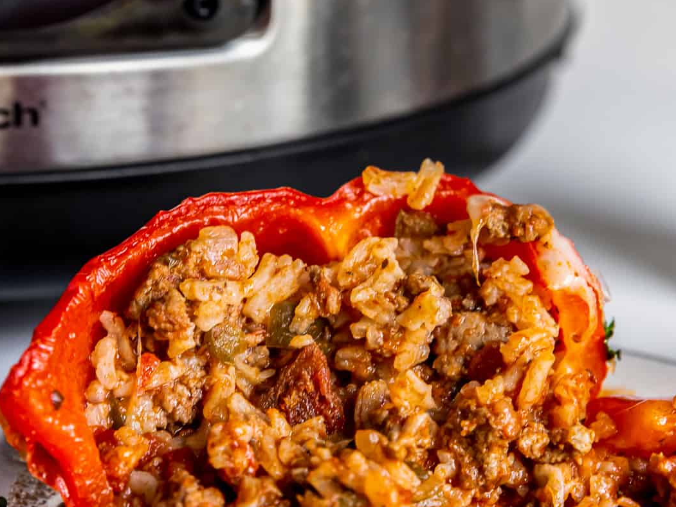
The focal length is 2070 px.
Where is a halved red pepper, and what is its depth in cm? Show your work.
Location: (278, 231)
Endpoints: (0, 393), (560, 235)
Size in pixels = √((560 − 0)² + (393 − 235)²) = 582 px
Real size ≈ 9.5 cm
Distance = focal length × real size / size in pixels = 2070 × 9.5 / 582 = 33.8 cm
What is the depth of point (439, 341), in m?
0.348
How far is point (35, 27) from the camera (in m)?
0.386
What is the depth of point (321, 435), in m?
0.339
